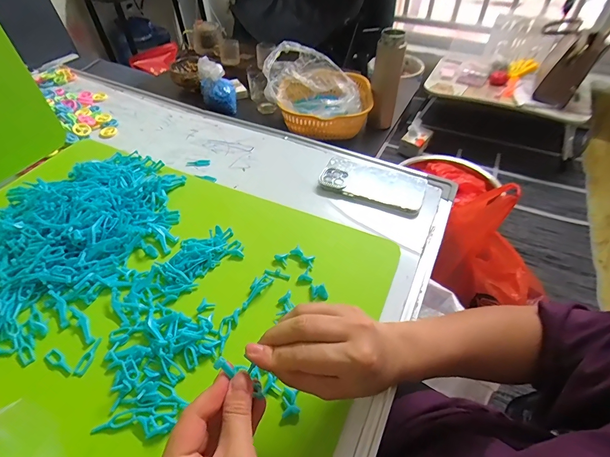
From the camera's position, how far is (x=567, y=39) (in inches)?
44.75

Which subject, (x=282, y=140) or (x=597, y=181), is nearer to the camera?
(x=282, y=140)

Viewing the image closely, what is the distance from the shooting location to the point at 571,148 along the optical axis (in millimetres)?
1379

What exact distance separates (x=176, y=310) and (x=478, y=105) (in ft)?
4.33

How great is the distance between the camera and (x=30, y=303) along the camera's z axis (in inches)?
15.08

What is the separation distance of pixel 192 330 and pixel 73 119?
502 mm

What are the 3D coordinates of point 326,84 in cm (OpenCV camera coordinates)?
(5.4, -35.6, 81.6)

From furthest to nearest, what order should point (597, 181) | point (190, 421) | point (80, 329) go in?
1. point (597, 181)
2. point (80, 329)
3. point (190, 421)

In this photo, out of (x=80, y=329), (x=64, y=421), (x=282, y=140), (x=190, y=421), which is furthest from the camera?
(x=282, y=140)

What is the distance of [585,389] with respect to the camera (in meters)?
0.28

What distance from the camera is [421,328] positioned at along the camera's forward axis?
1.071 ft

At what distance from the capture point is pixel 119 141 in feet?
1.99

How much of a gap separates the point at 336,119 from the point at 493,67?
2.775ft

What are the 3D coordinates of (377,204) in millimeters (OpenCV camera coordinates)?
(108, -35, 493)

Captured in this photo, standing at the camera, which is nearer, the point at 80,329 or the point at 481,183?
the point at 80,329

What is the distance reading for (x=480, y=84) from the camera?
119.2 centimetres

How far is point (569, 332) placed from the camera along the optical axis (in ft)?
1.06

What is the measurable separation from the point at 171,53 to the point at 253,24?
1.260ft

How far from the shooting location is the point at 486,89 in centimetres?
116.7

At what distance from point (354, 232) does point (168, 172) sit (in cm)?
31.7

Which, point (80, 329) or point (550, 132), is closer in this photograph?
point (80, 329)

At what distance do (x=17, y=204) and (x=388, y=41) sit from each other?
703 millimetres

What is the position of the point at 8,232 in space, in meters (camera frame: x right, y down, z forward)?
(-0.378, 0.005, 0.423)
